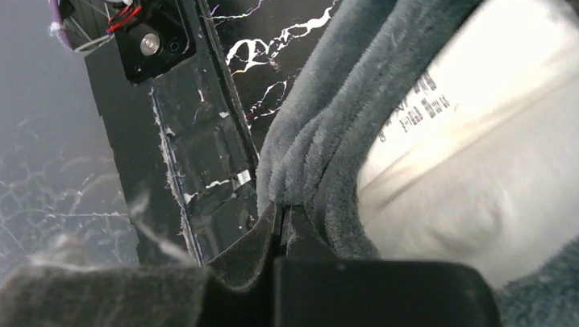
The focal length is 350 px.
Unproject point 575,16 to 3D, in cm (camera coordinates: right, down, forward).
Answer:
(8.3, -4.3, 9.8)

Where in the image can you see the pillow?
(485, 173)

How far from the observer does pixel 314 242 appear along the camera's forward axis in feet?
0.319

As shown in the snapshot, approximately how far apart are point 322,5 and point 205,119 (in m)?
0.127

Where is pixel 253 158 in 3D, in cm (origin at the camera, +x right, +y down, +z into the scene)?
(-2.7, -0.4, 27.1)

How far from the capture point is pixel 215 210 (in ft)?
0.906

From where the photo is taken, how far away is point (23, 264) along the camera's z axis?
1.121ft

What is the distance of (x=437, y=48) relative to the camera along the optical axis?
120mm

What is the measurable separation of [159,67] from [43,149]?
0.153 meters

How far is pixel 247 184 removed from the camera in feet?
0.880

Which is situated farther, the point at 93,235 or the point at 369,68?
the point at 93,235

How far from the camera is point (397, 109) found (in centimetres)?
12.5

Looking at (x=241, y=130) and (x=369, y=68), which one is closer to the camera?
(x=369, y=68)

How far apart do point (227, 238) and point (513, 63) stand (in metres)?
0.221

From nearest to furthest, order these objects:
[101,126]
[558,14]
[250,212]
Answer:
[558,14] → [250,212] → [101,126]

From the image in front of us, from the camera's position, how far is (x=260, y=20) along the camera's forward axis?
278mm

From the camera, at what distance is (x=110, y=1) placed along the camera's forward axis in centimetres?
31.1

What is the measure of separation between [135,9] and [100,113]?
9.9 cm
